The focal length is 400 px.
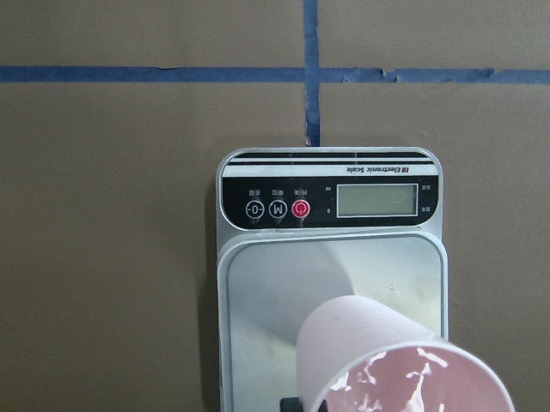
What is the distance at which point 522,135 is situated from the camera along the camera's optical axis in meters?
0.290

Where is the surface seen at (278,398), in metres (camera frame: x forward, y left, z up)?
(0.248, -0.002, -0.118)

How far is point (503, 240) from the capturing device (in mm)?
295

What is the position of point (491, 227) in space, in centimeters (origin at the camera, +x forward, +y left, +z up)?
(29.3, -15.8, -1.4)

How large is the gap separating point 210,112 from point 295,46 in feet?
0.236

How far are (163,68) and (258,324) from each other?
17.5 centimetres

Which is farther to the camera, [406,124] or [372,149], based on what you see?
[406,124]

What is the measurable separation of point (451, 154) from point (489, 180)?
35 millimetres

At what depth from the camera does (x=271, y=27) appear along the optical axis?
26.5 cm

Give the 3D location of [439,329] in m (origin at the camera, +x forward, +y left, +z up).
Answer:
(0.257, -0.106, -0.078)

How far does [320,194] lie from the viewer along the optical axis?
25.6 cm

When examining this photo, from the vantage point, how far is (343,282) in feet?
0.810

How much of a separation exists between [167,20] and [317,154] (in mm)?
131

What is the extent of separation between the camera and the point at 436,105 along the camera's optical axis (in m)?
0.281

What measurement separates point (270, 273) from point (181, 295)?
0.230 ft

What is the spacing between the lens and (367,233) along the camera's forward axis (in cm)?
24.6

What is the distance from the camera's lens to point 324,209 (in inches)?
10.11

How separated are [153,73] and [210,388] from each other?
0.710 feet

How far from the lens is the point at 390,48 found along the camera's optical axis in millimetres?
275

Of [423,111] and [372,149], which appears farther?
[423,111]

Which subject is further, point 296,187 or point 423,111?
point 423,111
